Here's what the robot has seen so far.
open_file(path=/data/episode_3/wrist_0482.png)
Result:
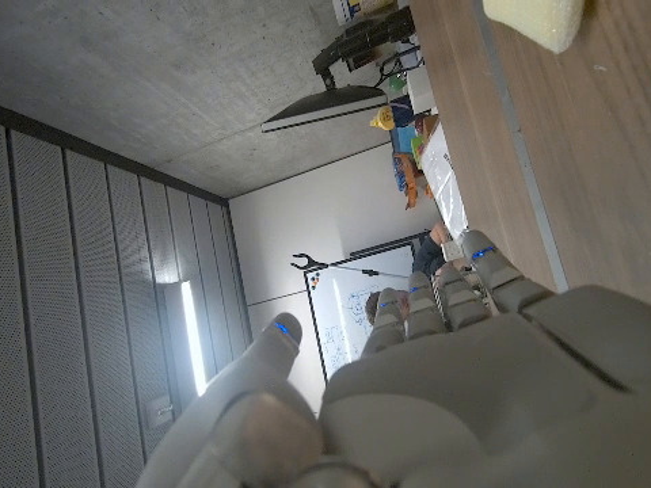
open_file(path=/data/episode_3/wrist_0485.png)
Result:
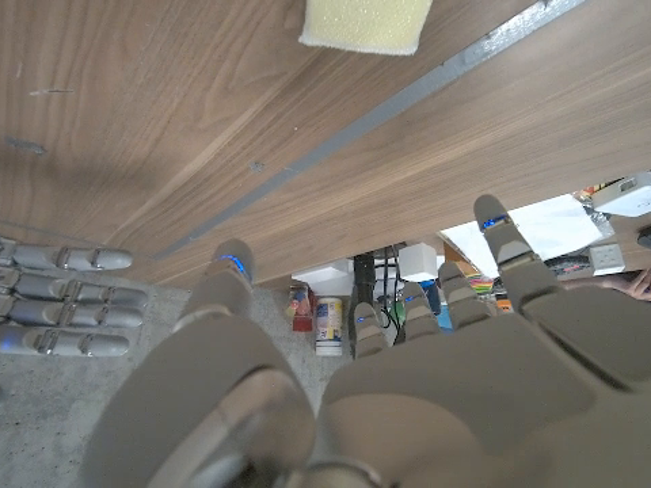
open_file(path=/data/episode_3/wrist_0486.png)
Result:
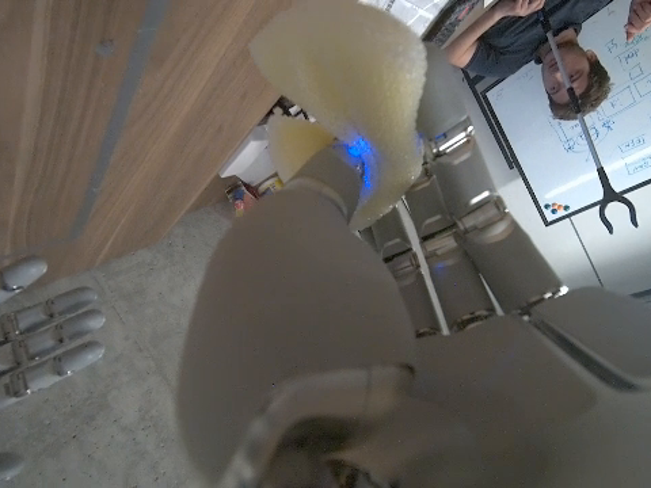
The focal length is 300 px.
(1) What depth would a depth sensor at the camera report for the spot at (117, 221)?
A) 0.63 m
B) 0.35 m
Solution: A) 0.63 m
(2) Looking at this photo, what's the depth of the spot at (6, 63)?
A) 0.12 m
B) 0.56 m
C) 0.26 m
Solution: C) 0.26 m
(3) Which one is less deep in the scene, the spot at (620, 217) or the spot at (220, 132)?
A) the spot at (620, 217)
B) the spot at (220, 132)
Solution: B) the spot at (220, 132)
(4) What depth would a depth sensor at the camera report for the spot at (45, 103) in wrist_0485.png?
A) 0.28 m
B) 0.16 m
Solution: A) 0.28 m
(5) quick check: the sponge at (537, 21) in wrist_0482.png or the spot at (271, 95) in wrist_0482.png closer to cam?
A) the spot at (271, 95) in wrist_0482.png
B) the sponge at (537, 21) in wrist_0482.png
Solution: B) the sponge at (537, 21) in wrist_0482.png
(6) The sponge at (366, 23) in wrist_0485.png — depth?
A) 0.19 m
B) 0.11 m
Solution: A) 0.19 m
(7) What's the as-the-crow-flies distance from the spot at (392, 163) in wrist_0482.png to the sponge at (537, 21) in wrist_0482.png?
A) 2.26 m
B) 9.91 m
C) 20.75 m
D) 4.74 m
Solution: A) 2.26 m
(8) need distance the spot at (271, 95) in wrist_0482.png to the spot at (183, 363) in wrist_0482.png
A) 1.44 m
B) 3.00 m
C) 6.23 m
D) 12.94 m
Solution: A) 1.44 m
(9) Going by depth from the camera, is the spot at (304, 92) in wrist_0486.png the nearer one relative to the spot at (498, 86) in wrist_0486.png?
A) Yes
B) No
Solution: A) Yes
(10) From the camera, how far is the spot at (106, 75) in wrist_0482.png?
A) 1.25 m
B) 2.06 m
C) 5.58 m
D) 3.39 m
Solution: A) 1.25 m
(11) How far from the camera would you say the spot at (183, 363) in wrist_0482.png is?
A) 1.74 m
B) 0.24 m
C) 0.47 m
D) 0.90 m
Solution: A) 1.74 m
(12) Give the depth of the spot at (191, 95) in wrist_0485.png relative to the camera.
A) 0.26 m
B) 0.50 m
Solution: A) 0.26 m
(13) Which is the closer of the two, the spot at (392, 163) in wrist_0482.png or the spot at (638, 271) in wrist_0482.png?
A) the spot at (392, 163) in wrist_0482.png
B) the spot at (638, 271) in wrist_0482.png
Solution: B) the spot at (638, 271) in wrist_0482.png
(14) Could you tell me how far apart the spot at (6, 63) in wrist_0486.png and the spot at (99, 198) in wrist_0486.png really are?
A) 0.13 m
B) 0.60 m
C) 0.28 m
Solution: C) 0.28 m
